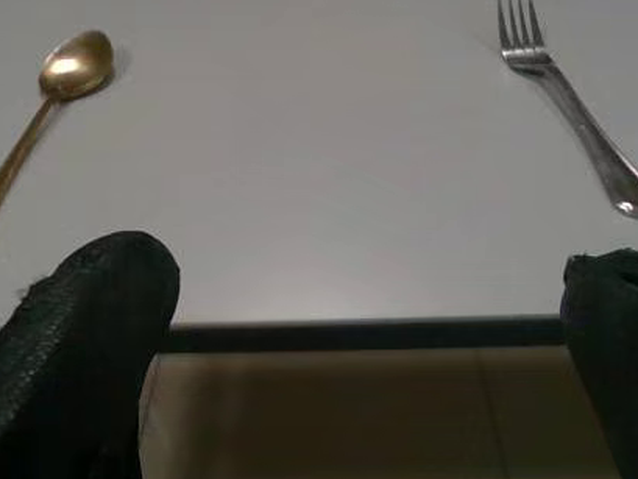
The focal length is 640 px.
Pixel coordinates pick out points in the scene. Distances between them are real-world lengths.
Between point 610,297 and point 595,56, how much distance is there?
0.339 metres

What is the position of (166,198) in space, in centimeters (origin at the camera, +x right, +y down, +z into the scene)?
(-6.9, -1.8, 28.6)

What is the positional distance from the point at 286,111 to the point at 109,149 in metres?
0.093

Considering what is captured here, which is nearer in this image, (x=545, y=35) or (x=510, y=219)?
(x=510, y=219)

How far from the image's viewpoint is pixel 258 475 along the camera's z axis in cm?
88.7

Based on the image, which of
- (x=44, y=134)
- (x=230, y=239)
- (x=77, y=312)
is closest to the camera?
(x=77, y=312)

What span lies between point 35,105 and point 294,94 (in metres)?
0.145

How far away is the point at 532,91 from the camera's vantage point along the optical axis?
0.346 meters

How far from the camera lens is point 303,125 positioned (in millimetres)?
328

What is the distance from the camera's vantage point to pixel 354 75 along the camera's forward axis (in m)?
0.367

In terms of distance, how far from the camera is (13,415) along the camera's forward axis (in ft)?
0.200

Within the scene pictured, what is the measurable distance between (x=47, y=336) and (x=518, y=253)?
21.4cm

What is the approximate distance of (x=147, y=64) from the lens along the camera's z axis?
1.264ft

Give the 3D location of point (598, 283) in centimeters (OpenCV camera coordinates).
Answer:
(3.6, 0.6, 8.3)

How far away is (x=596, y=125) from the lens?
0.311 m

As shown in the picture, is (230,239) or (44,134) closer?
(230,239)

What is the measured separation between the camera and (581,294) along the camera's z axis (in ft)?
0.291

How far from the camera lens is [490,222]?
0.267 m

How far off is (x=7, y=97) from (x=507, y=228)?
28.3 cm

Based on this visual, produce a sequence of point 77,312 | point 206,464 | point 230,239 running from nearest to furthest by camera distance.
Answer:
point 77,312
point 230,239
point 206,464

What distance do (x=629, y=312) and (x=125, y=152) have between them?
0.279 meters

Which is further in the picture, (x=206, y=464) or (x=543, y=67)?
(x=206, y=464)

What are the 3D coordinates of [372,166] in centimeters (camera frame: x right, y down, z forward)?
(2.5, -3.4, 30.0)
